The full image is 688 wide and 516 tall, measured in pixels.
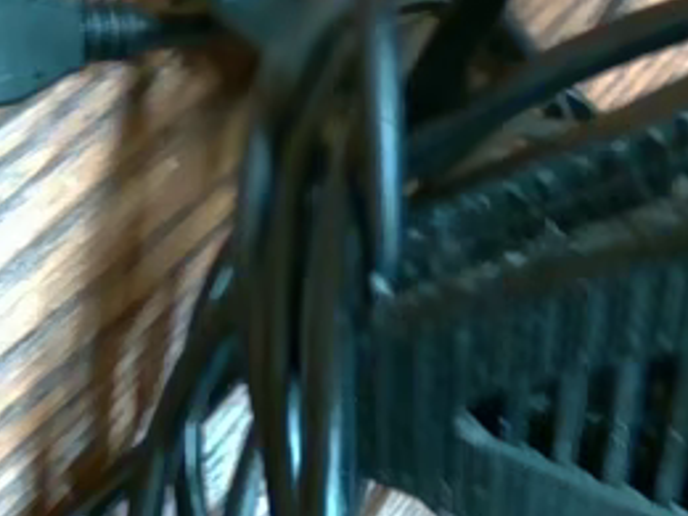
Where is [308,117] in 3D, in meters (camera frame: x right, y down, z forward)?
(-0.004, -0.015, 0.097)

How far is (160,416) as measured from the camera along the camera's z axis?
11.8 cm

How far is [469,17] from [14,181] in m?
0.061

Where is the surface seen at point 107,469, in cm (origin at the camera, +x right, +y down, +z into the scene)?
(-3.4, 3.0, 12.0)

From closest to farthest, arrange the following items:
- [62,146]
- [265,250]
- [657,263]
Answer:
[657,263] → [265,250] → [62,146]

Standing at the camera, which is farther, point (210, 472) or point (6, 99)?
point (210, 472)

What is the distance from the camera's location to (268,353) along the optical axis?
91mm

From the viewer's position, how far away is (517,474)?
77mm

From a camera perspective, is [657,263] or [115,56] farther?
[115,56]

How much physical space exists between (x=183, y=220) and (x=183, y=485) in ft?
0.126

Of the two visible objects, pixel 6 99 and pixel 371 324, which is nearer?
pixel 371 324

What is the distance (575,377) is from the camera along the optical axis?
73 mm

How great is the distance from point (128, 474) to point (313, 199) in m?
0.054

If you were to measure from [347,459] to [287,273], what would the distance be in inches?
0.83

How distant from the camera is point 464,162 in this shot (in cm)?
10.2

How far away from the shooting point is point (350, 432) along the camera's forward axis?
3.25 inches

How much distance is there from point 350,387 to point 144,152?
0.056 meters

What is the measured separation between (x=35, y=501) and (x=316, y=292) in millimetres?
57

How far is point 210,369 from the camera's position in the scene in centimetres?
11.7

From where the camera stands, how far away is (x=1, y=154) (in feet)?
0.361

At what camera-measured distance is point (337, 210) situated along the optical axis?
0.086 m

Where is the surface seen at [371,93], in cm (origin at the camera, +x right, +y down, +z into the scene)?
(0.3, -1.6, 8.8)

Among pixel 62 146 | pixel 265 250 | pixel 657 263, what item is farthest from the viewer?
pixel 62 146
